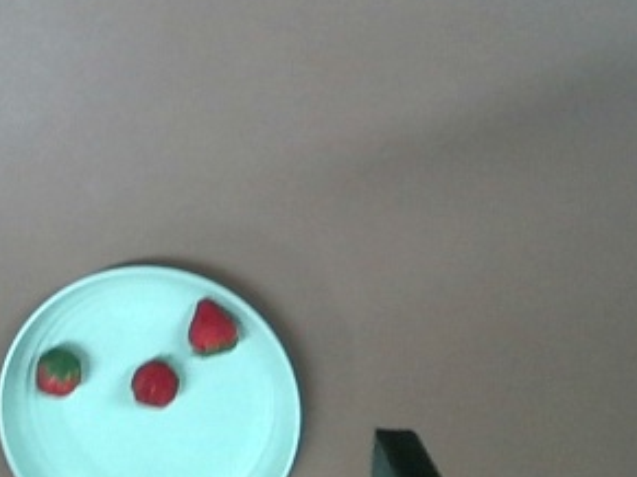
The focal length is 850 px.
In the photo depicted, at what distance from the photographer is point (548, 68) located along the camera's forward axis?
0.552 meters

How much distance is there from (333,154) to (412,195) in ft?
0.188

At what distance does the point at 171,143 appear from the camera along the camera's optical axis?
542 mm

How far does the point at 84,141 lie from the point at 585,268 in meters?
0.334

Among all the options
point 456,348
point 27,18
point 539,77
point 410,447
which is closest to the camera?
point 410,447

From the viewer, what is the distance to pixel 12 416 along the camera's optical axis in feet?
1.830

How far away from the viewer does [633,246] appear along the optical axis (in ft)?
1.911

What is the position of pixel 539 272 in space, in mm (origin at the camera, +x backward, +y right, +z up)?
(-582, 139, -20)

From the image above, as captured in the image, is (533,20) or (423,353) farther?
(423,353)

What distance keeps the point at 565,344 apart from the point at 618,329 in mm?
34

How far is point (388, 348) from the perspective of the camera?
58.6 cm

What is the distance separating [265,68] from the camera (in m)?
0.537

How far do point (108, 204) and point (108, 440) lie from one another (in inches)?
6.45

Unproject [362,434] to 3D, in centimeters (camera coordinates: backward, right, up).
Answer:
(-59.8, 2.7, -13.0)

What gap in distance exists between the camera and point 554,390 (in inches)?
23.66

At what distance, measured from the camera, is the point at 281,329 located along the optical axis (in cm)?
57.7

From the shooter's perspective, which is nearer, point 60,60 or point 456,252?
point 60,60

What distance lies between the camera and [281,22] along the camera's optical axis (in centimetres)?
53.1

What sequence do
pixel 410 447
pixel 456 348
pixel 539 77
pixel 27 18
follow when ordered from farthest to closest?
pixel 456 348, pixel 539 77, pixel 27 18, pixel 410 447

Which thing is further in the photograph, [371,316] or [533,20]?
[371,316]

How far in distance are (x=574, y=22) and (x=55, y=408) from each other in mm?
420

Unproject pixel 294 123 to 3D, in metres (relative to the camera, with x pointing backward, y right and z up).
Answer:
(-0.546, -0.016, 0.074)

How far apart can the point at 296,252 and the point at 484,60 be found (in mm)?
171
